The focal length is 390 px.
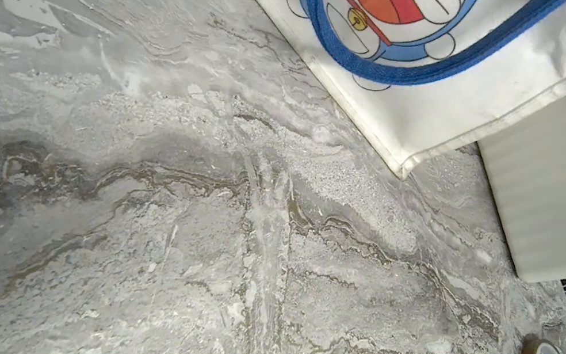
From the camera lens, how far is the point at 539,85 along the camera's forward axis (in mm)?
275

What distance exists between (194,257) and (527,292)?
0.449m

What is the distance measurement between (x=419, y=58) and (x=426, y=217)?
0.522 ft

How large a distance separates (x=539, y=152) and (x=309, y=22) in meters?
0.283

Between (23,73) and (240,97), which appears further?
(240,97)

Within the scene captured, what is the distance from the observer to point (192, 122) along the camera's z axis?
10.61 inches

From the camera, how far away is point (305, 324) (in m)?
0.281

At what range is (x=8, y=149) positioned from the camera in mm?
209

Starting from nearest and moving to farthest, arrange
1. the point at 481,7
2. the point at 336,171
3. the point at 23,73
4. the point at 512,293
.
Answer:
the point at 23,73 → the point at 481,7 → the point at 336,171 → the point at 512,293

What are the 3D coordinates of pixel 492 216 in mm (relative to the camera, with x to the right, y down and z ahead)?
(262, 47, 464)

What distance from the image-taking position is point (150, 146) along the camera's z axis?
0.249 metres

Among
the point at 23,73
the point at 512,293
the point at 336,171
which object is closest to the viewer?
the point at 23,73

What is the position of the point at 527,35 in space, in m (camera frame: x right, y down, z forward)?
(0.168, -0.089, 0.265)

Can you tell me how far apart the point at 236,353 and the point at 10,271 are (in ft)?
0.435

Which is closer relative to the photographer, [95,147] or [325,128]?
[95,147]

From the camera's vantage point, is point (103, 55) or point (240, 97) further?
point (240, 97)

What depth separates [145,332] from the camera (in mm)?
221

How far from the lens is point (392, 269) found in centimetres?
34.5

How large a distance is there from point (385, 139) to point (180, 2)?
202 millimetres

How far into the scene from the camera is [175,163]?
25.6 cm

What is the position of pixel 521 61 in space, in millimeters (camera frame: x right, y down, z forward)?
(170, -76, 273)

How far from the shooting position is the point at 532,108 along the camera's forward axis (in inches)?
11.29

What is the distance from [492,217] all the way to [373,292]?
232 millimetres
